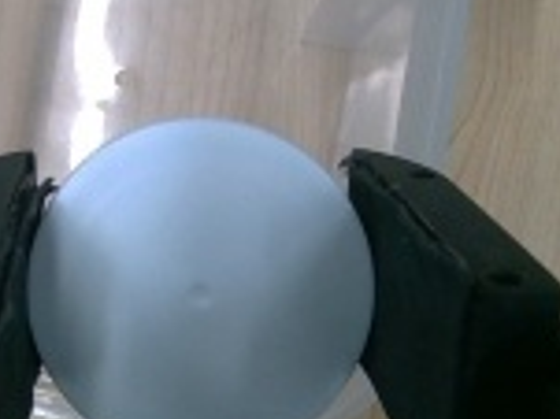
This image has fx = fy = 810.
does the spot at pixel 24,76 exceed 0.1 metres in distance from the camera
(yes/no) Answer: Yes
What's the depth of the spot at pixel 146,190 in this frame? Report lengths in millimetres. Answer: 87 millimetres
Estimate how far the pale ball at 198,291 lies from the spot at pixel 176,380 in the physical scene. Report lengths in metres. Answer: 0.01 metres
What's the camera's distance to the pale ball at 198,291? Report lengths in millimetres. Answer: 87 millimetres
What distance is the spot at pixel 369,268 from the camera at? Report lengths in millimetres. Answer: 93 millimetres
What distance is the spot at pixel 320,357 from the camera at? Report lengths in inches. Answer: 4 inches
